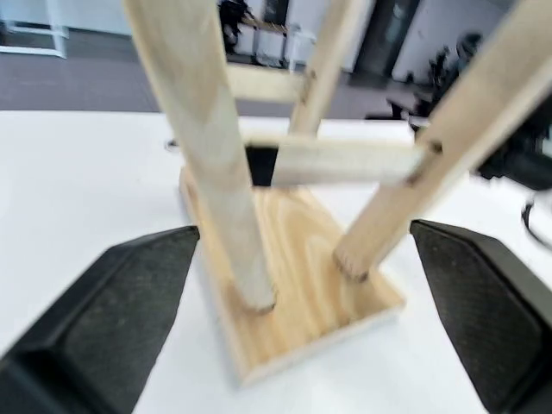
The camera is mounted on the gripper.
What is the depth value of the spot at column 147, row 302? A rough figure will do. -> From where the picture was taken, the spot at column 147, row 302 is about 7 cm away.
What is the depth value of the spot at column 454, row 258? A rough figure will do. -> From where the picture was taken, the spot at column 454, row 258 is about 7 cm away.
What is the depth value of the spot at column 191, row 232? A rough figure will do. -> From where the picture was taken, the spot at column 191, row 232 is about 9 cm away.
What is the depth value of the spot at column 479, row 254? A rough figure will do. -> From where the picture was taken, the spot at column 479, row 254 is about 7 cm away.
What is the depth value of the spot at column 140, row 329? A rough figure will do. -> From where the picture was taken, the spot at column 140, row 329 is about 7 cm away.
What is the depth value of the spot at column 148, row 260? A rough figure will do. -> From where the picture was taken, the spot at column 148, row 260 is about 7 cm away.
